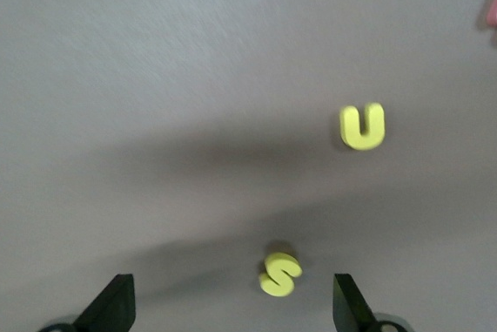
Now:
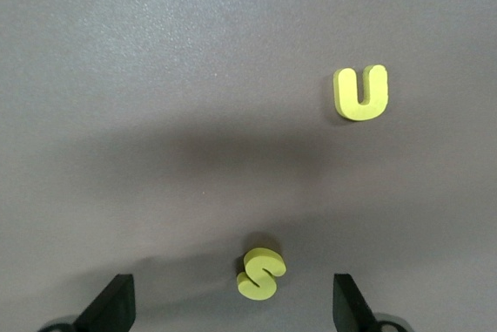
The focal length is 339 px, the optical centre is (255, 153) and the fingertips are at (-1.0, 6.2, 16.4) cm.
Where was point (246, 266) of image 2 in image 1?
[268, 268]
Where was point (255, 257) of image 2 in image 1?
[275, 261]
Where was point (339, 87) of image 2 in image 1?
[344, 122]
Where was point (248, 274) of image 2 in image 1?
[269, 275]
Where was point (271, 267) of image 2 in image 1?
[288, 268]
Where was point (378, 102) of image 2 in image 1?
[376, 135]
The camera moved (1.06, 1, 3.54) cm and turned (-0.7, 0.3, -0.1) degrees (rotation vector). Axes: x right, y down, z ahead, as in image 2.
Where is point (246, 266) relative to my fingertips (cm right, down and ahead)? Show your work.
In image 1: (268, 268)
Lens distortion: small
Without the rotation = (268, 268) rotated by (0.7, -0.3, 0.1) degrees = (266, 263)
Shift in x = 266 − 246 = 20 px
Pixels from centre = 266 − 255 = 11 px
Depth = (focal length × move right − pixels from centre × move ahead) / shift = (339 × 1.06 − 11 × 3.54) / 20 = (359.34 − 38.94) / 20 = 320.4 / 20 = 16.0 cm
Right of the camera = (x − centre x) × depth / focal length = (246 − 255) × 16.0 / 339 = -0.4 cm
Down from the camera = (y − centre y) × depth / focal length = (266 − 153) × 16.0 / 339 = 5.3 cm
Offset = (right, down, depth) − fingertips = (-0.4, 5.3, 16.0) − (-1.0, 6.2, 16.4) = (0.6, -0.9, -0.4) cm
Would closing now pinch that exact spot? yes
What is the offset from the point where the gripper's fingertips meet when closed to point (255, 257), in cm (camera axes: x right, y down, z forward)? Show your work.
In image 1: (275, 261)
Lens distortion: small
Without the rotation = (275, 261) rotated by (0.7, -0.3, 0.1) degrees = (273, 256)
Shift in x = 273 − 255 = 18 px
Pixels from centre = 273 − 255 = 18 px
Depth = (focal length × move right − pixels from centre × move ahead) / shift = (339 × 1.06 − 18 × 3.54) / 18 = (359.34 − 63.72) / 18 = 295.62 / 18 = 16.4 cm
Right of the camera = (x − centre x) × depth / focal length = (255 − 255) × 16.4 / 339 = 0.0 cm
Down from the camera = (y − centre y) × depth / focal length = (257 − 153) × 16.4 / 339 = 5.0 cm
Offset = (right, down, depth) − fingertips = (0.0, 5.0, 16.4) − (-1.0, 6.2, 16.4) = (1.0, -1.2, 0.0) cm
Would closing now pinch that exact spot? maybe
